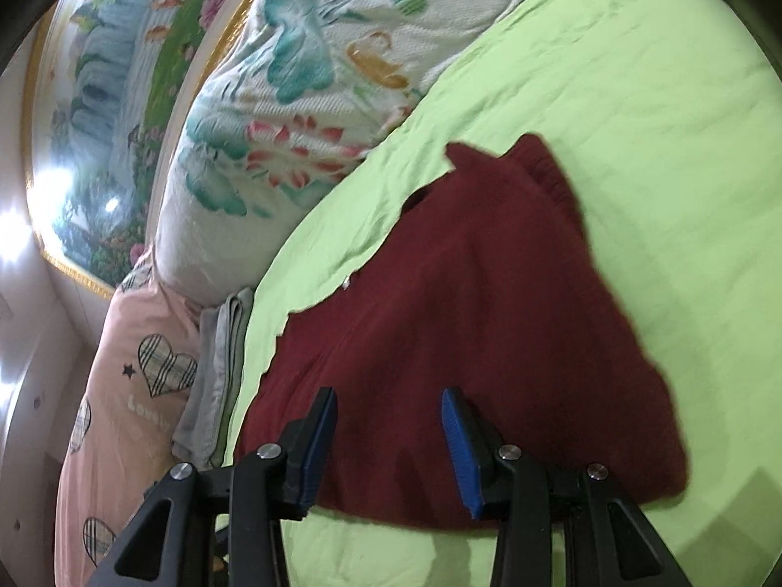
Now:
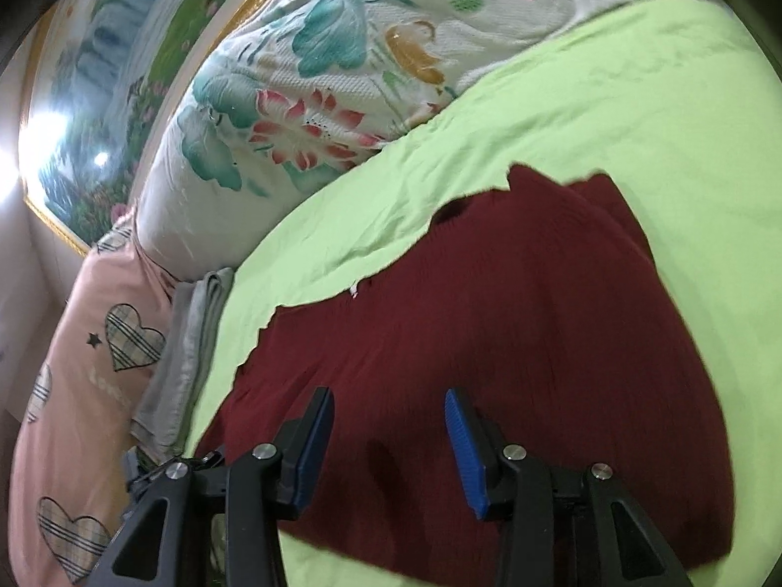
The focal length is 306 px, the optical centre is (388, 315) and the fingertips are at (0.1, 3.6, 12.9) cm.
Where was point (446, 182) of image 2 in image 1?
[417, 176]
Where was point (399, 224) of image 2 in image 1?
[384, 222]
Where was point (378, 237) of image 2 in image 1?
[367, 237]
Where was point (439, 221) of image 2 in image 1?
[406, 211]
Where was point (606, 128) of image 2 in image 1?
[545, 92]
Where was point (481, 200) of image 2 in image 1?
[438, 185]
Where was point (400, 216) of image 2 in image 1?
[384, 215]
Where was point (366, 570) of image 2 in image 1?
[377, 528]
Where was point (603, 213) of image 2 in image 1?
[527, 175]
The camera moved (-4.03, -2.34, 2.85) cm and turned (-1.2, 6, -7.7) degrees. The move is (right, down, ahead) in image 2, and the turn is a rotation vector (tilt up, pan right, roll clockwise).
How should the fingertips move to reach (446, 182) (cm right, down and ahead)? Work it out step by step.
Same point in image 1: (417, 176)
Lens distortion: small
Corrected for the turn = (417, 176) rotated by (1.2, -6, 7.7) degrees = (404, 172)
Parallax in x = 404 - 446 = -42 px
Pixels from centre = 404 - 388 = 16 px
Depth = (focal length × move right - pixels from centre × move ahead) / parallax = (306 × (-4.03) - 16 × 2.85) / (-42) = (-1233.18 - 45.6) / (-42) = -1278.78 / (-42) = 30.4 cm
Right of the camera ≈ 6.3 cm
Down from the camera ≈ -14.4 cm
From the fingertips = (right, down, depth) - fingertips = (6.3, -14.4, 30.4) - (0.1, 3.6, 12.9) = (6.2, -18.0, 17.5) cm
Would closing now pinch that exact spot? no
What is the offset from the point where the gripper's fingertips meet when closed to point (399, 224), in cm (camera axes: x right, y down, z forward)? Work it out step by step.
Same point in image 1: (384, 222)
Lens distortion: small
Corrected for the turn = (384, 222) rotated by (1.2, -6, 7.7) degrees = (365, 213)
Parallax in x = 365 - 399 = -34 px
Pixels from centre = 365 - 388 = -23 px
Depth = (focal length × move right - pixels from centre × move ahead) / parallax = (306 × (-4.03) - (-23) × 2.85) / (-34) = (-1233.18 - (-65.55)) / (-34) = -1167.63 / (-34) = 34.3 cm
Right of the camera ≈ 1.3 cm
Down from the camera ≈ -10.5 cm
From the fingertips = (right, down, depth) - fingertips = (1.3, -10.5, 34.3) - (0.1, 3.6, 12.9) = (1.2, -14.1, 21.4) cm
Would closing now pinch that exact spot? no
